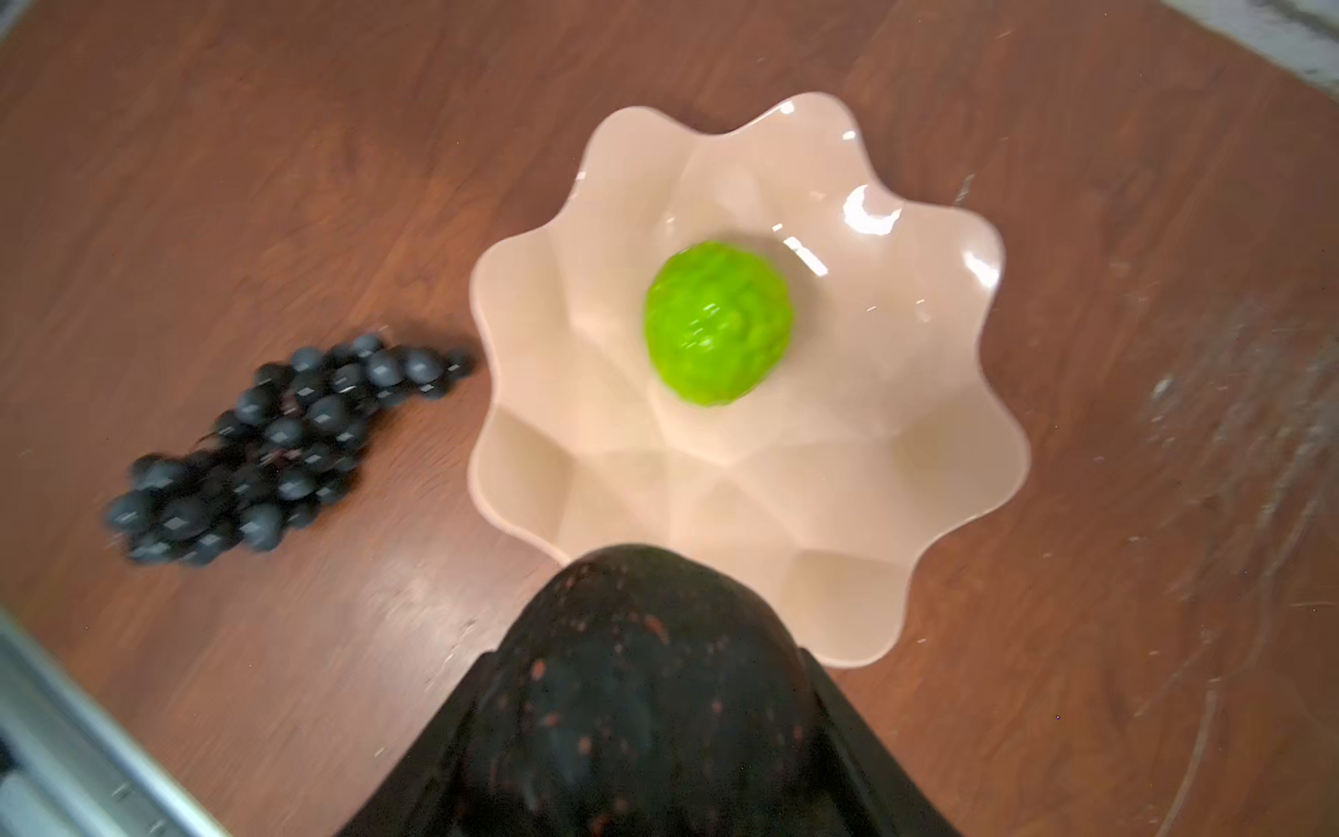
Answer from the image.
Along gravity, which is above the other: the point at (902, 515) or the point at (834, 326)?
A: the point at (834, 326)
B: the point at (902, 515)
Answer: B
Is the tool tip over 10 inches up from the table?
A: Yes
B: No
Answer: B
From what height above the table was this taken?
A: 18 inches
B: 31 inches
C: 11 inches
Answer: C
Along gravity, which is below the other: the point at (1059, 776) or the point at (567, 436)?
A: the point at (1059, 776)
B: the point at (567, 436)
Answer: A
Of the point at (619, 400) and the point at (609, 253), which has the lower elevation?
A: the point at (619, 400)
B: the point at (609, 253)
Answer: A
